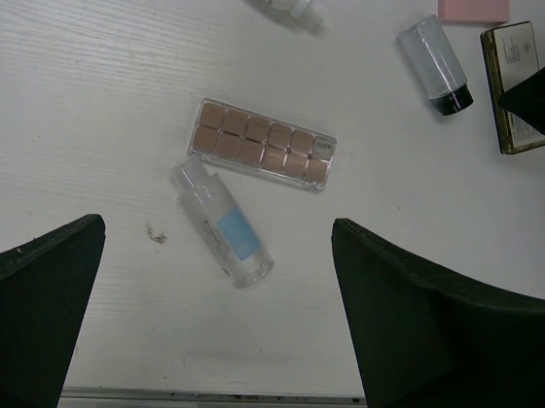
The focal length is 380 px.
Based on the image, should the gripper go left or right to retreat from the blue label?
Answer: Left
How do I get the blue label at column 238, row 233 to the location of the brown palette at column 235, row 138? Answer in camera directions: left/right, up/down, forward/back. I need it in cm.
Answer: Left 0 cm, up 8 cm, forward 2 cm
